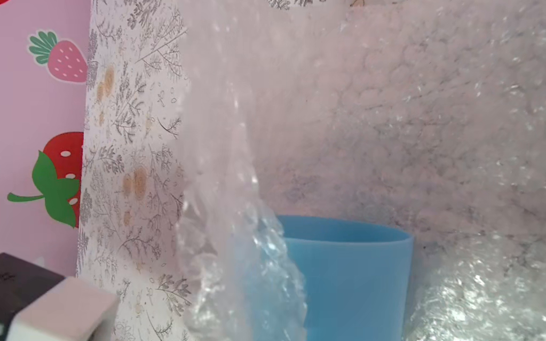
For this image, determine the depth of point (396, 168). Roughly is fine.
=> 19 cm
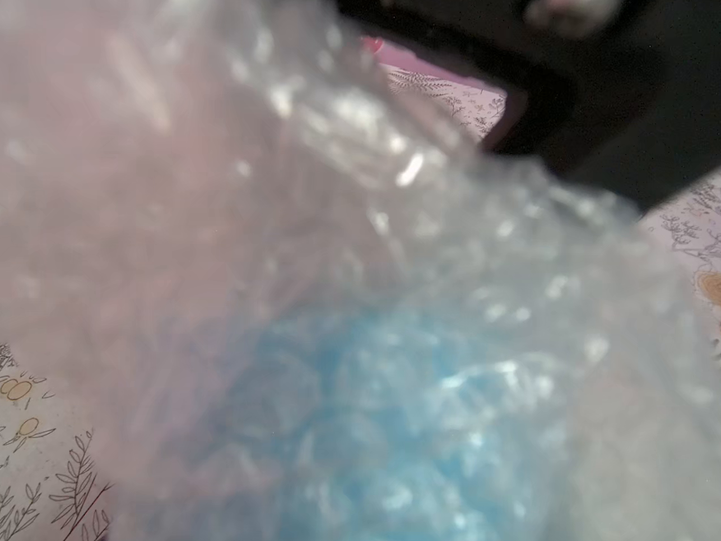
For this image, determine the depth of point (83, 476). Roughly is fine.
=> 17 cm
